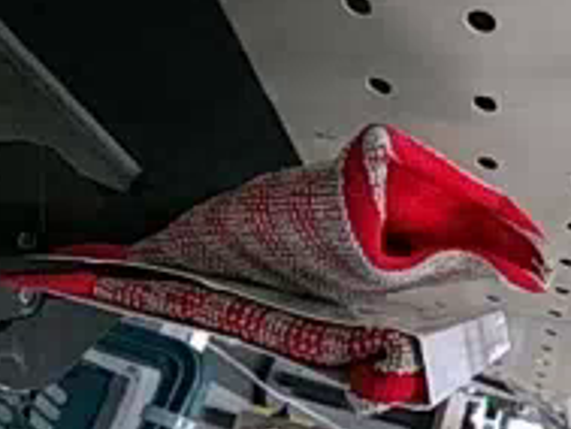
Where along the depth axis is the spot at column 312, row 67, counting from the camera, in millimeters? Approximately 186 millimeters.
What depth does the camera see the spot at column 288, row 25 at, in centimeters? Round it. Approximately 17 centimeters.
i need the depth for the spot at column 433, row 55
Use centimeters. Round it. 16 centimeters or so.
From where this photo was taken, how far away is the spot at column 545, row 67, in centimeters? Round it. The camera is 15 centimeters from the spot at column 545, row 67.
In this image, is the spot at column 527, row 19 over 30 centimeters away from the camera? nope
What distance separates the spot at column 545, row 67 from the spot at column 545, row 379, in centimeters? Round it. Looks like 30 centimeters.
